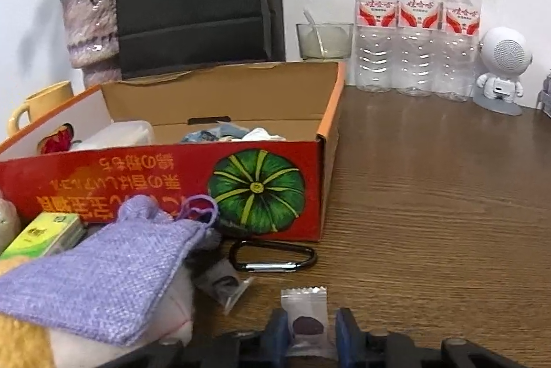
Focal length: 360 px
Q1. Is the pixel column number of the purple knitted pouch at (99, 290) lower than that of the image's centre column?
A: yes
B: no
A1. A

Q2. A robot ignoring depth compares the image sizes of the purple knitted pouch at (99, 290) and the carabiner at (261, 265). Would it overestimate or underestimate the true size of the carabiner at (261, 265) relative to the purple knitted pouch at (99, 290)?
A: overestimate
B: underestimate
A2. B

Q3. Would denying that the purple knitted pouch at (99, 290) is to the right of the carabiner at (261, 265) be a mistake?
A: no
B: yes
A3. A

